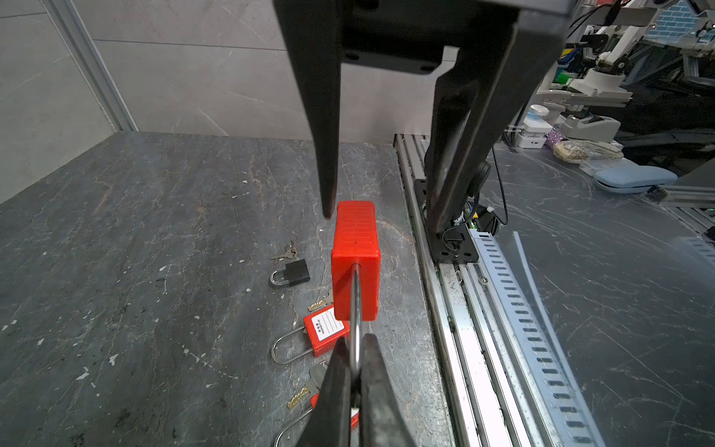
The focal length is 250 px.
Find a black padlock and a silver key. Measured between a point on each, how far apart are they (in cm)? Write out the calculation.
Black padlock: at (296, 275), depth ≈ 34.2 cm
Silver key: at (291, 252), depth ≈ 37.9 cm
Difference in the image plane ≈ 2.9 cm
Depth difference = 37.9 - 34.2 = 3.7 cm
Distance = sqrt(difference in the image plane^2 + depth difference^2) = sqrt(2.9^2 + 3.7^2) = 4.7 cm
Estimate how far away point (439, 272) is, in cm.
37.2
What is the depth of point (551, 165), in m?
0.600
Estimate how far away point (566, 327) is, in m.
0.313
